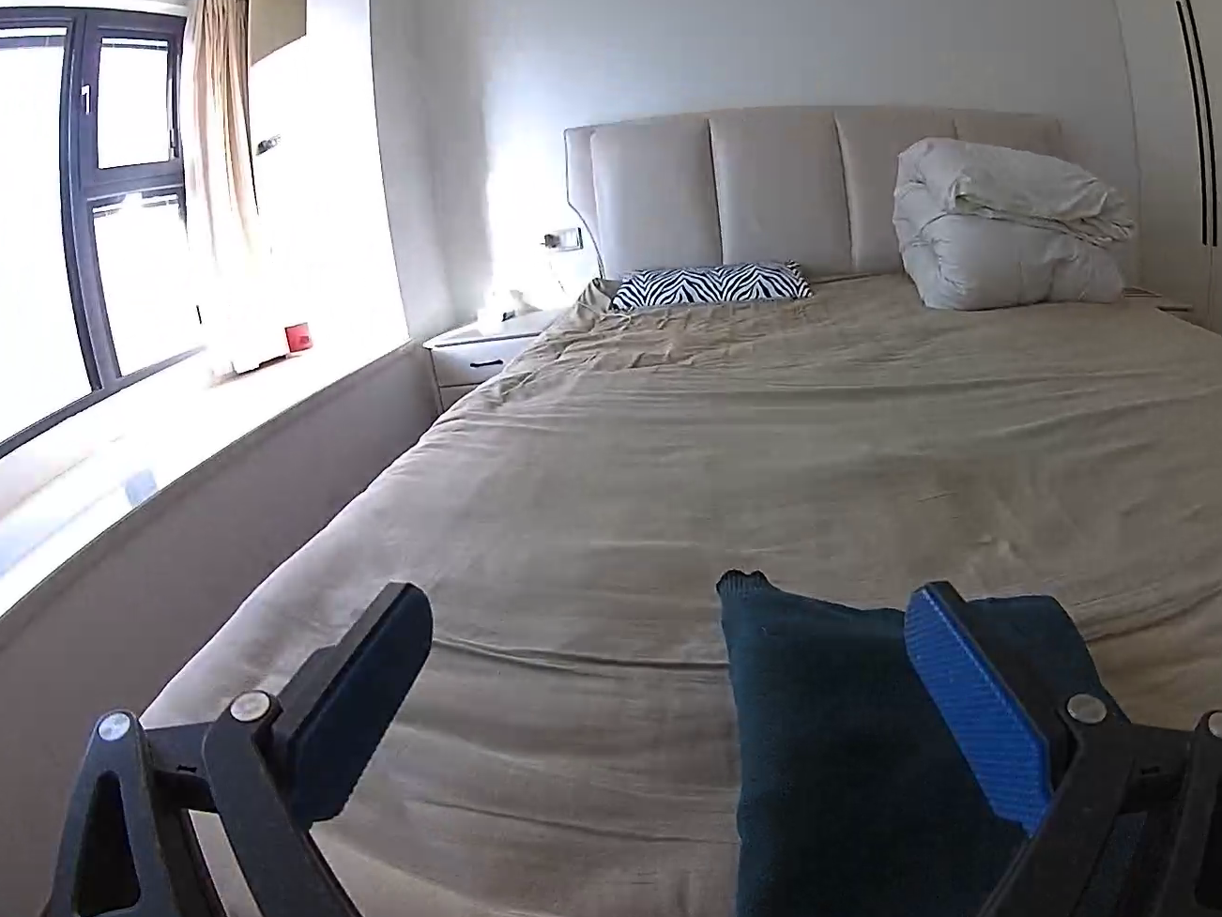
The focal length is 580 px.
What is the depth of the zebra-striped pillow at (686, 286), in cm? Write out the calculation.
Real size: about 57.4 cm
Opposite edges: (615, 293), (802, 277)
Apparent size = sqrt((802 - 615)^2 + (293 - 277)^2) = 188 px
Distance from the camera = focal length * real size / apparent size = 580 * 57.4 / 188 = 177.1 cm
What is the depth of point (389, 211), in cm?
182.1
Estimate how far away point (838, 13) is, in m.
1.670
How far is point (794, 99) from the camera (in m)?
1.816
